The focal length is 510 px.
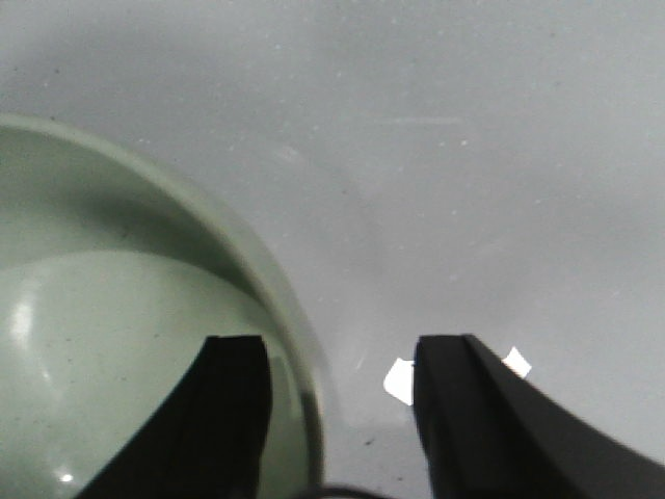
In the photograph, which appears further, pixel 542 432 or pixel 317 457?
pixel 317 457

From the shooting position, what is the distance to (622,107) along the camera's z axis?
13.2cm

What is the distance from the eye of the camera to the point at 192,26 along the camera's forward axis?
0.146 meters

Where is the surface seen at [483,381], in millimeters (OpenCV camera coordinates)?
(28, 26, 93)

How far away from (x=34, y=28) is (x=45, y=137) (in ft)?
0.135

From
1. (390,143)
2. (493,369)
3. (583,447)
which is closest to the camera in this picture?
(583,447)

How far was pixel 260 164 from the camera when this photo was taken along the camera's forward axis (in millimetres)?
149

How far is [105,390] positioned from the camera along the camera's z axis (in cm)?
15.7

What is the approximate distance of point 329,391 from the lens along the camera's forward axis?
159 mm

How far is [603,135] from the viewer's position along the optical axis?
5.29 inches

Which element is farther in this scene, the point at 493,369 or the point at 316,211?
the point at 316,211

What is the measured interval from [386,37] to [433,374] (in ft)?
0.297

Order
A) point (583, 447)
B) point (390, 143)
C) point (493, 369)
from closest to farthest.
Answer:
point (583, 447) < point (493, 369) < point (390, 143)

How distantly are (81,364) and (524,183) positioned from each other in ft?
0.458

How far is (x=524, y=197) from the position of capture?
0.460ft

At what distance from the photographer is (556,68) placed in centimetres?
13.4

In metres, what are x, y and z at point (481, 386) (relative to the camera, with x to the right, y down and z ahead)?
(0.028, 0.027, 0.093)

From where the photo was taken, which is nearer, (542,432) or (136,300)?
(542,432)

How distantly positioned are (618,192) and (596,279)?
0.078ft

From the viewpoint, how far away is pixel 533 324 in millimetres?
146

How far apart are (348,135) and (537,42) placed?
0.054 m

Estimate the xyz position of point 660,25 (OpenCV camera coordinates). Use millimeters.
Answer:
(82, -53, 128)

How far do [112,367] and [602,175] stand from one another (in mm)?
150
